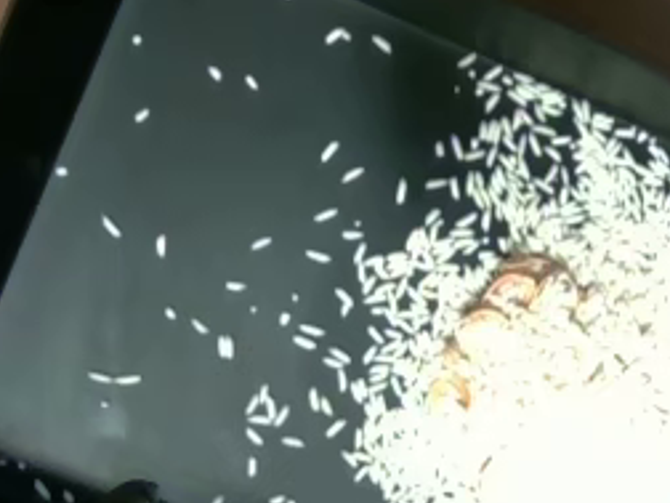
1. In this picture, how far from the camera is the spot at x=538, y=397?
25.1 cm
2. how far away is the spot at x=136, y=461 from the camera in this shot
26.3 cm
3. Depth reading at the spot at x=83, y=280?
25.7 cm
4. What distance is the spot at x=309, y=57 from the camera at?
24.8 cm
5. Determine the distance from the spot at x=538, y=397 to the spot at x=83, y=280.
13.4 cm
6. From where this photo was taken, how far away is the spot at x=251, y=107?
25.0 cm
